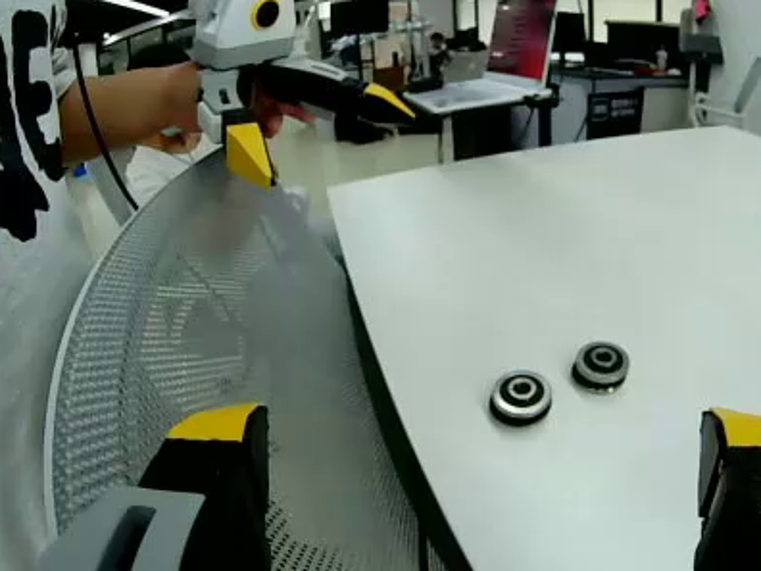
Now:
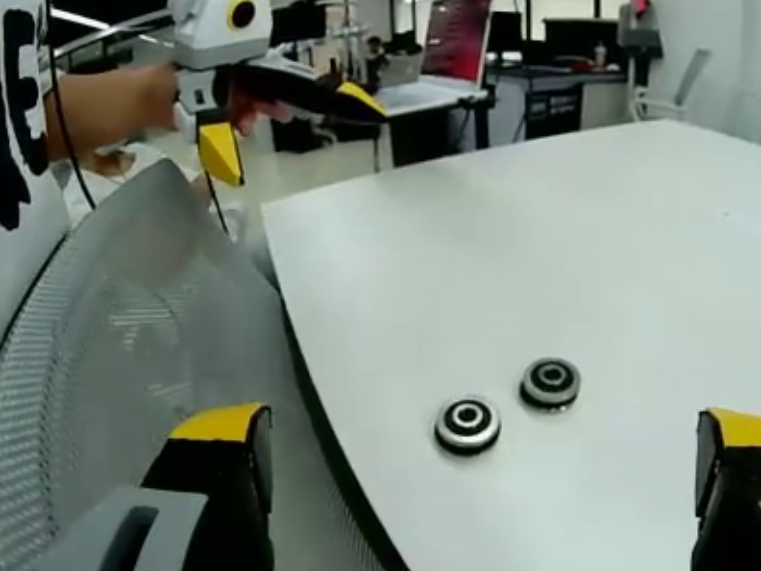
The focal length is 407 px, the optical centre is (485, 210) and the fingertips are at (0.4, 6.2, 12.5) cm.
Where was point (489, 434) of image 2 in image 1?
[541, 407]
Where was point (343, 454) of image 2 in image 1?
[398, 421]
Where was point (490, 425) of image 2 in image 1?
[543, 399]
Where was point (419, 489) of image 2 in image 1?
[472, 456]
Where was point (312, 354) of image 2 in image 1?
[375, 329]
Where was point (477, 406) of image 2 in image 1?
[531, 381]
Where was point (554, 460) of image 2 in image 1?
[602, 436]
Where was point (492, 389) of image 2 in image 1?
[545, 366]
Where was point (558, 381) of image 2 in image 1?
[608, 363]
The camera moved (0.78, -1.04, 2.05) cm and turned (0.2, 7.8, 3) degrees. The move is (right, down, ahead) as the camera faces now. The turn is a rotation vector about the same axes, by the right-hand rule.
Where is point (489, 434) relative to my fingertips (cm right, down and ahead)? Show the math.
Same point in image 1: (541, 407)
Lens distortion: too large to triangulate
Depth ≈ 23.0 cm
Right of the camera ≈ 0.3 cm
Down from the camera ≈ 14.2 cm
From the fingertips = (right, down, depth) − fingertips = (0.3, 14.2, 23.0) − (0.4, 6.2, 12.5) = (-0.1, 8.0, 10.5) cm
Between the fingers? no
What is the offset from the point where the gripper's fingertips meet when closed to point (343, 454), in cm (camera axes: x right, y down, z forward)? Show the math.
Same point in image 1: (398, 421)
Lens distortion: too large to triangulate
Depth ≈ 23.9 cm
Right of the camera ≈ -10.1 cm
Down from the camera ≈ 17.3 cm
From the fingertips = (right, down, depth) − fingertips = (-10.1, 17.3, 23.9) − (0.4, 6.2, 12.5) = (-10.5, 11.1, 11.4) cm
Between the fingers? no
